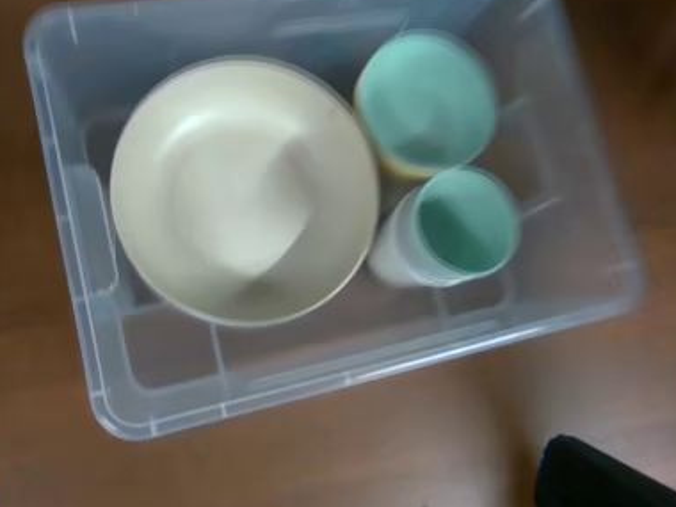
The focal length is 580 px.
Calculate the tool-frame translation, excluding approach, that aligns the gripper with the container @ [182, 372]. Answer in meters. You'd move 0.072 m left and 0.215 m down.
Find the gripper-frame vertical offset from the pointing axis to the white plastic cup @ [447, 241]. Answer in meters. The gripper should go 0.112 m down.
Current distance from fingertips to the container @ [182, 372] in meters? Approximately 0.389 m.
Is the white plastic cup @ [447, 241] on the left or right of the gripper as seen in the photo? Right, that's it.
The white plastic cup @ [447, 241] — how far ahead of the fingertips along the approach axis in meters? Roughly 0.352 m ahead of the tips.
